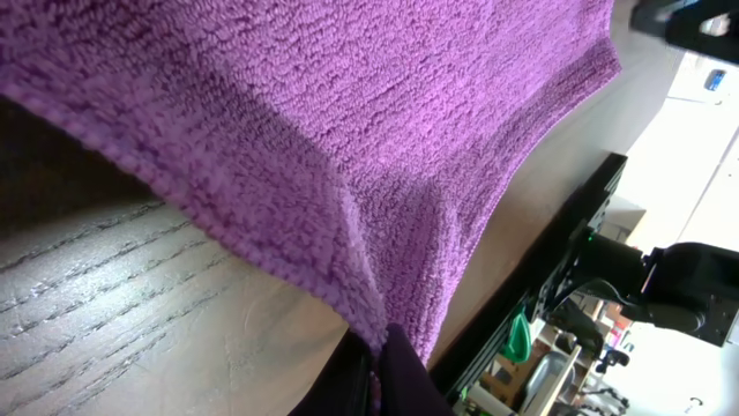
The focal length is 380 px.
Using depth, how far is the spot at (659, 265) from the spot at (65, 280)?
0.454 m
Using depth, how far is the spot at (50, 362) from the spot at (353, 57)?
0.113 m
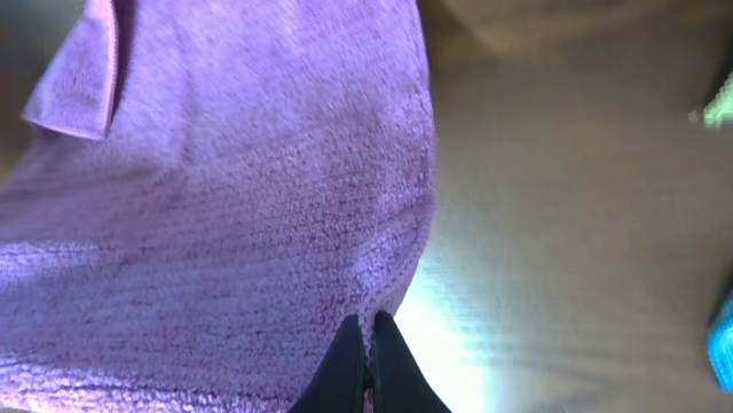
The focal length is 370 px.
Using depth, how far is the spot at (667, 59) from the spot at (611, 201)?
0.067 m
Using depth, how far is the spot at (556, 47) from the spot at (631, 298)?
0.130 m
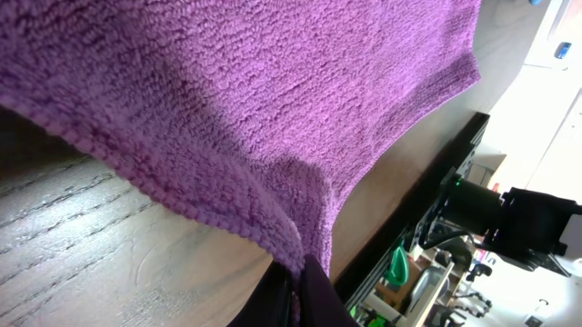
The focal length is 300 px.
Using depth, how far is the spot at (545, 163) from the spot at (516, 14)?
3.806 m
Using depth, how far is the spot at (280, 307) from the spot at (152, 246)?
0.072 m
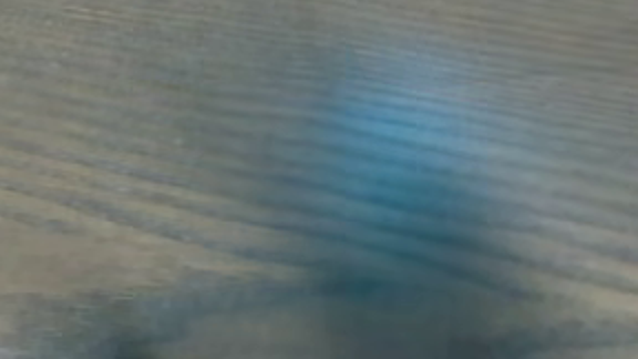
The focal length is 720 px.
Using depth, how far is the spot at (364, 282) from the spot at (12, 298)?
0.099 m
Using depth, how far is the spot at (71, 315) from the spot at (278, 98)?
0.092 m
